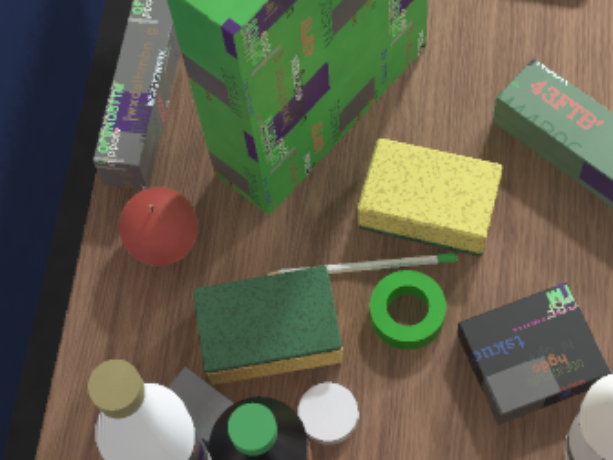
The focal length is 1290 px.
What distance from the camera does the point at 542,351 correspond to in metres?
0.934

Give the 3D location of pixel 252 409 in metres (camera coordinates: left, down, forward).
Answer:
(0.034, 0.112, 0.807)

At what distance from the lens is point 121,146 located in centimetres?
100.3

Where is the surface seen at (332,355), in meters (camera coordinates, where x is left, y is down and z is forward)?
(-0.019, 0.092, 0.947)

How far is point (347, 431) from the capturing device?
93.4cm

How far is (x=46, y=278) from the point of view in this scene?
199.1cm

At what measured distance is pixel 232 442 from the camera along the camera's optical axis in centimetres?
80.9

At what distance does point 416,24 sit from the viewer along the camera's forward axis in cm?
102.5

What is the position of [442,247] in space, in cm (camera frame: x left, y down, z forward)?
(-10.5, 1.3, 99.8)

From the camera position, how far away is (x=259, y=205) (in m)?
1.016

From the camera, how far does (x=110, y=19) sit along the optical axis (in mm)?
2181

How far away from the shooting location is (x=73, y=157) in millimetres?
2075
